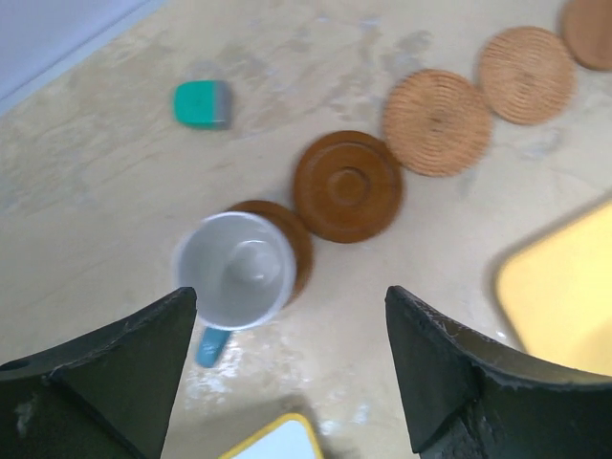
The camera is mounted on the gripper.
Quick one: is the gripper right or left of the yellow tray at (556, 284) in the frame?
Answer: left
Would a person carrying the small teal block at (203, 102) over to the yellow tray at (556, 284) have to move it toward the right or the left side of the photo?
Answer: right
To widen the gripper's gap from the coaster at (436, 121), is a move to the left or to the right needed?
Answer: left
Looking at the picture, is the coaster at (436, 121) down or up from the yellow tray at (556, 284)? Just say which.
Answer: up
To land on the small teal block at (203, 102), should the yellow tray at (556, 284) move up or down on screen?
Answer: up
